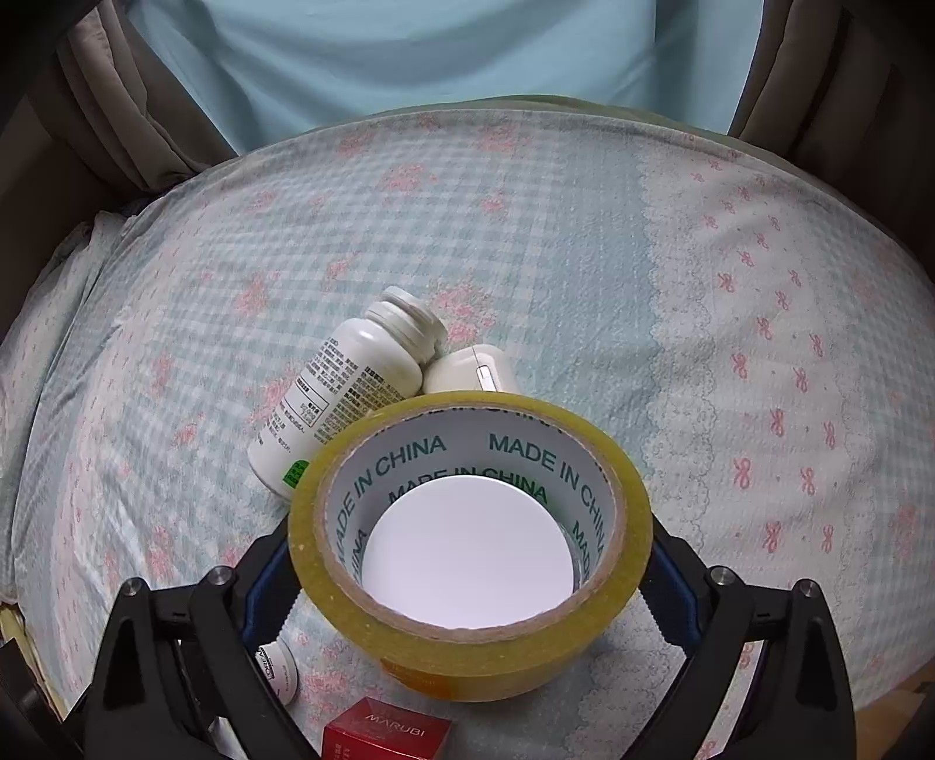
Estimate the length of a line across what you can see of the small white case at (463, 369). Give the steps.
Real size ≈ 4.0 cm
Opposite edges: (426, 369), (512, 369)
Apparent size = 512 − 426 = 86 px
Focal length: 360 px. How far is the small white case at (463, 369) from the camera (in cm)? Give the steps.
Depth = focal length × real size / apparent size = 360 × 4.0 / 86 = 16.7 cm
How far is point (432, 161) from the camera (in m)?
0.262
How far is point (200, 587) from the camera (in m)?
0.060
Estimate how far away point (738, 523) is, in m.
0.128
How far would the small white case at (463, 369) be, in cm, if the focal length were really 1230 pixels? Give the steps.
Depth = focal length × real size / apparent size = 1230 × 4.0 / 86 = 57.2 cm
